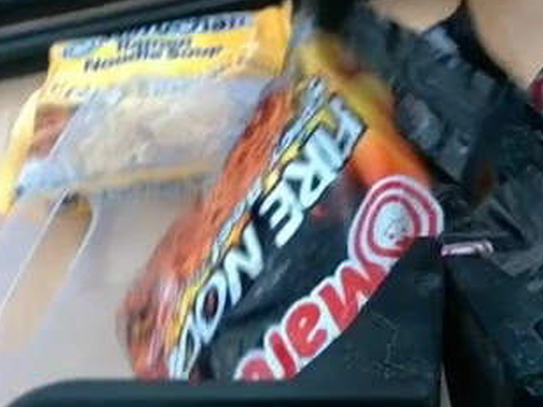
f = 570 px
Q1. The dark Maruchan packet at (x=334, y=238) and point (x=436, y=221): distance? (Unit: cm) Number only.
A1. 2.3

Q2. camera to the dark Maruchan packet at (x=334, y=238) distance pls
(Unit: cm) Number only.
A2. 12.2

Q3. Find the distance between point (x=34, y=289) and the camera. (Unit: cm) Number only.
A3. 28.1

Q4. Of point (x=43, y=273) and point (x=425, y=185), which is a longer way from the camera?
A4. point (x=43, y=273)

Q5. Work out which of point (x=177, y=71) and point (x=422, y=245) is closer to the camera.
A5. point (x=422, y=245)

